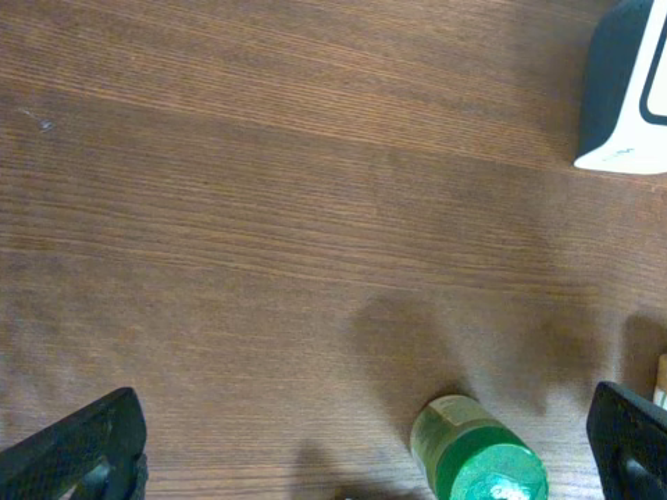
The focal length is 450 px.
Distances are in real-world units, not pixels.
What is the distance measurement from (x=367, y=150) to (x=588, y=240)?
19.7cm

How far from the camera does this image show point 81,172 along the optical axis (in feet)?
1.018

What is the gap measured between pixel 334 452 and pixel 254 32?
0.308 metres

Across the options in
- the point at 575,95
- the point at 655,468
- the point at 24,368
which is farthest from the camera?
the point at 575,95

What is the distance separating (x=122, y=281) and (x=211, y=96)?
0.458 feet

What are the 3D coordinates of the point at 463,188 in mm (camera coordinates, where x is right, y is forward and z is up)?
(100, 341, 48)

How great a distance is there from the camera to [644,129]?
0.940 ft

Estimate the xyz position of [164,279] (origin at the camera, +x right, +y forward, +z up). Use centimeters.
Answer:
(-11.5, 31.9, -2.1)

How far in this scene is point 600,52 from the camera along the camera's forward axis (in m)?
0.326

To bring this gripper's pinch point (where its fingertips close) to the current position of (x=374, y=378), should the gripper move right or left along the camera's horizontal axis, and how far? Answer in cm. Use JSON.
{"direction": "right", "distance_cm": 2.4}

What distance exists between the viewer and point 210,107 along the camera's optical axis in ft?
1.042

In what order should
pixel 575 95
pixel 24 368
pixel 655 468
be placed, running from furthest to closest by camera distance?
pixel 575 95 → pixel 24 368 → pixel 655 468

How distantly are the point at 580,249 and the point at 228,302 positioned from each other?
0.280 meters

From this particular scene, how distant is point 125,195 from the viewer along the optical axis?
314 millimetres

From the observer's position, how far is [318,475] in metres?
0.336

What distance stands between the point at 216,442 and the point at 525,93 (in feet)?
1.150

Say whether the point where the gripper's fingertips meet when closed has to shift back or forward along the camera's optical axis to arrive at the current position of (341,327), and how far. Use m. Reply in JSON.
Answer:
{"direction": "forward", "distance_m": 0.239}

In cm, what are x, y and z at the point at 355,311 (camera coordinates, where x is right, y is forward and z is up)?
(1.6, 33.5, -4.6)

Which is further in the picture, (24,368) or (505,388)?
(505,388)

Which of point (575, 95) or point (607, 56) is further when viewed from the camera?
point (575, 95)

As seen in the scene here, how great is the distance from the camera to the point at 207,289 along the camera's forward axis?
1.057ft

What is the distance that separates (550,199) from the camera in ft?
1.146

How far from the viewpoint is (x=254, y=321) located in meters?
0.327

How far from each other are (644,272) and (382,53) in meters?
0.283

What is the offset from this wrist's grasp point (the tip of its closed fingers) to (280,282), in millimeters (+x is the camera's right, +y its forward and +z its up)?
(-45, 232, 11)

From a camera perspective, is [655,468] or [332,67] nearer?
[655,468]

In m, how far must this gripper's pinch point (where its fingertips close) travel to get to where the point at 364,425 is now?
0.264
